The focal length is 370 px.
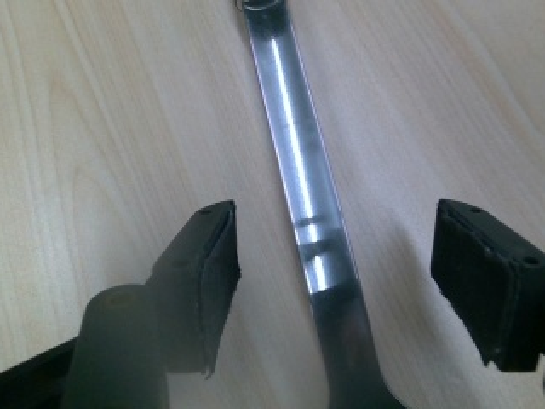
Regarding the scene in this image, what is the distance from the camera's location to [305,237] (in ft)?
0.415

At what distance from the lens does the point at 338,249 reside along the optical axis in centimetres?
12.4

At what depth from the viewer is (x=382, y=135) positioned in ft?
0.433

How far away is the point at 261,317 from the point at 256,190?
44 mm

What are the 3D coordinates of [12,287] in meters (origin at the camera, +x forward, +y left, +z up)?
(0.138, 0.091, -0.029)

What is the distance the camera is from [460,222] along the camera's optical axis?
81 mm

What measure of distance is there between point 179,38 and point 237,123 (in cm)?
4.5

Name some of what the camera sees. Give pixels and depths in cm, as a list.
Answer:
- handle [300, 171]: 13.2 cm

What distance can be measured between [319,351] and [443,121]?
92 mm

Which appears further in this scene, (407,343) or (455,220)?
(407,343)

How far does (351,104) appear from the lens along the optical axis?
0.136 m

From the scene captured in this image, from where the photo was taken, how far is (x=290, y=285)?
0.125 meters

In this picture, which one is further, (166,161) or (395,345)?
(166,161)

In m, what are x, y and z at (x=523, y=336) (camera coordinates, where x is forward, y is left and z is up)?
(0.067, -0.048, -0.025)

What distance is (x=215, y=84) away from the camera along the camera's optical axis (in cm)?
14.5

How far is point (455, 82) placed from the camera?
0.434 feet

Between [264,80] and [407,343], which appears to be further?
[264,80]

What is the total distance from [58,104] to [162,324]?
12.3cm
